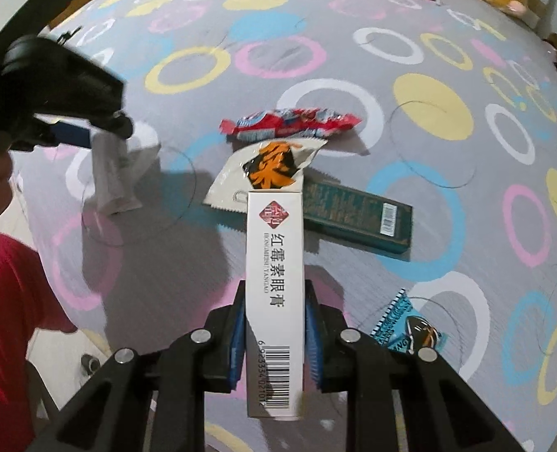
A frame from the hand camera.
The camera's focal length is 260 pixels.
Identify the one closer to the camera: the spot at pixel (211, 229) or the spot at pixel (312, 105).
the spot at pixel (211, 229)
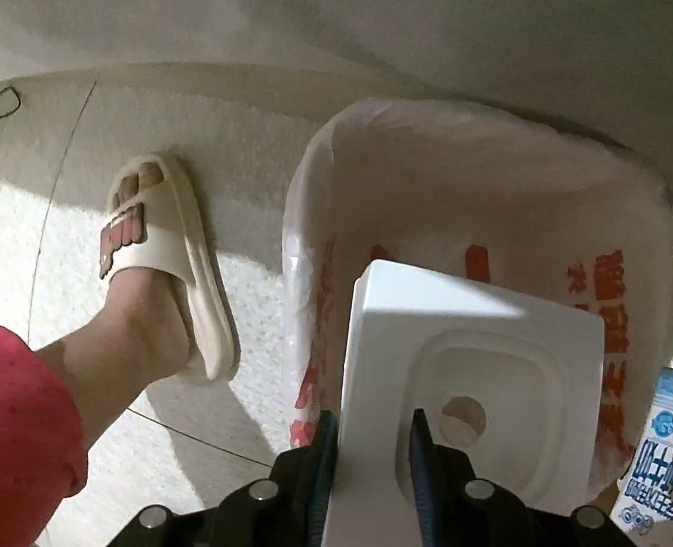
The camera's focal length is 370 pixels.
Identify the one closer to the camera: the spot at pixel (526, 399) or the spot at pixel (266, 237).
the spot at pixel (526, 399)
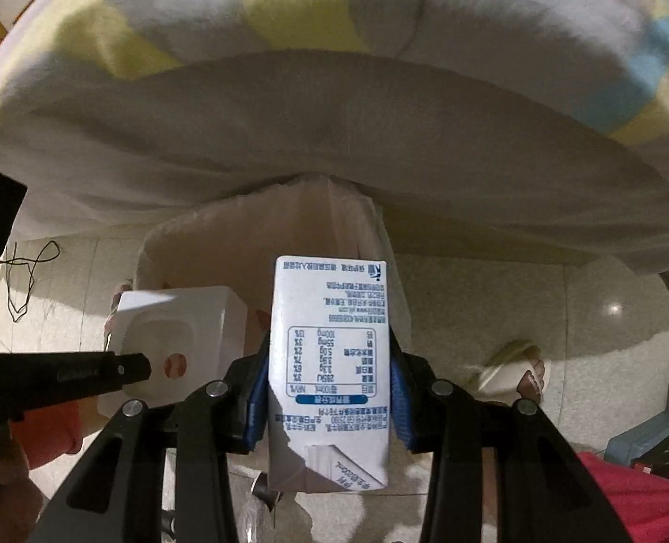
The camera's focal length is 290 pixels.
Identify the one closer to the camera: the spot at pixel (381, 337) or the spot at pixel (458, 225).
the spot at pixel (381, 337)
